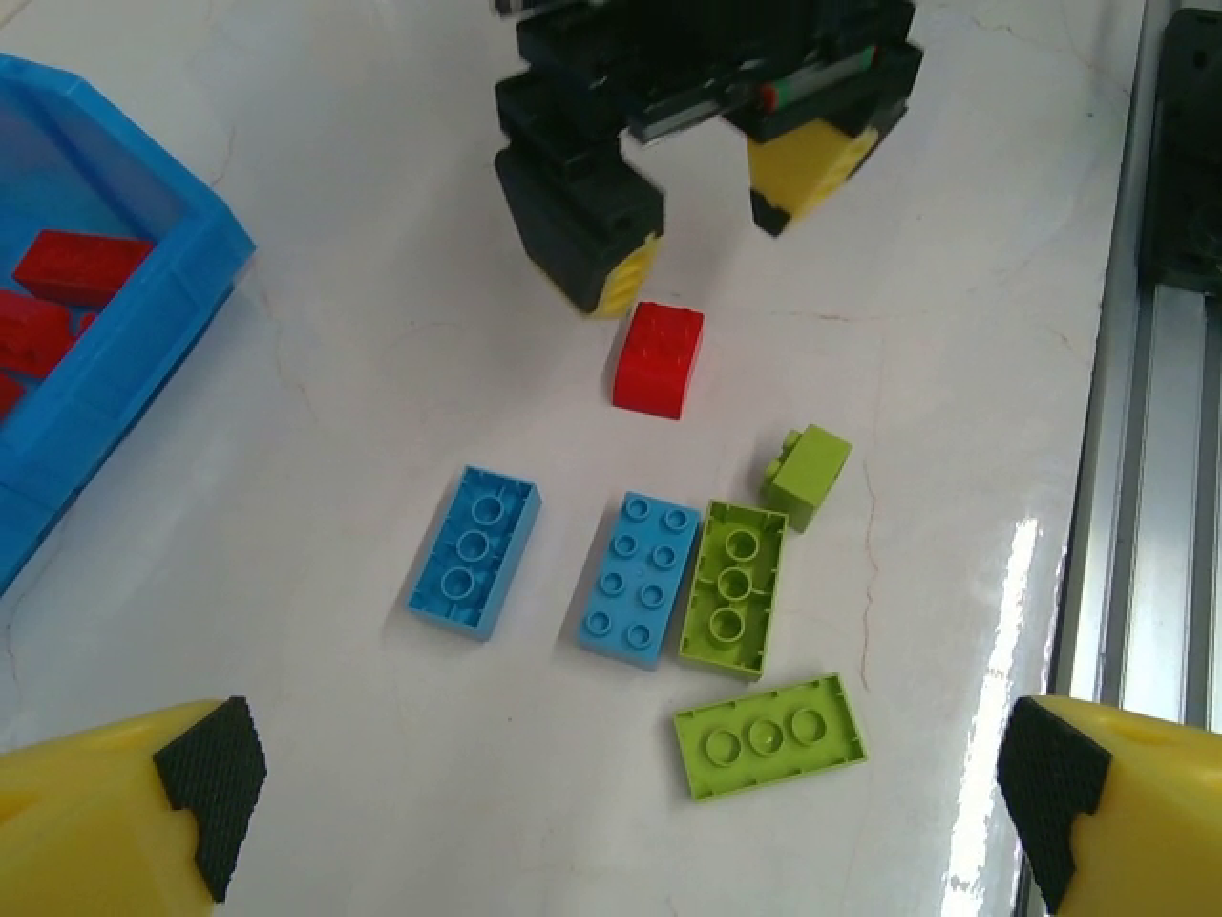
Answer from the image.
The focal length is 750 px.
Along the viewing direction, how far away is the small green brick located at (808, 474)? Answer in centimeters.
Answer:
29.2 cm
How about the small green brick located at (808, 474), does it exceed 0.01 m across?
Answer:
Yes
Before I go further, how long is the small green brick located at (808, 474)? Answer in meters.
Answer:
0.036 m
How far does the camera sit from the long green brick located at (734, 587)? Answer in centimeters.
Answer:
29.3 cm
